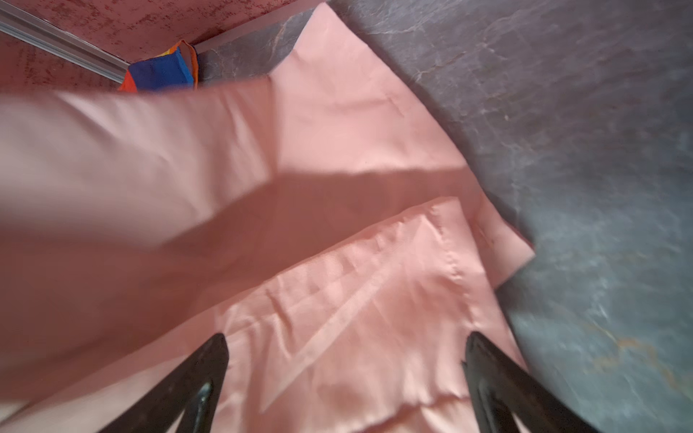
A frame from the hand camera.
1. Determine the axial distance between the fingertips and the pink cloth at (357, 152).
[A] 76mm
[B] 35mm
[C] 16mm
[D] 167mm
D
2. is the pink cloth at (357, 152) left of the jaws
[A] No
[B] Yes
A
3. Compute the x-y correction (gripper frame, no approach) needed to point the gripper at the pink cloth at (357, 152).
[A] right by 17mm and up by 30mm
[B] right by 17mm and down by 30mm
A
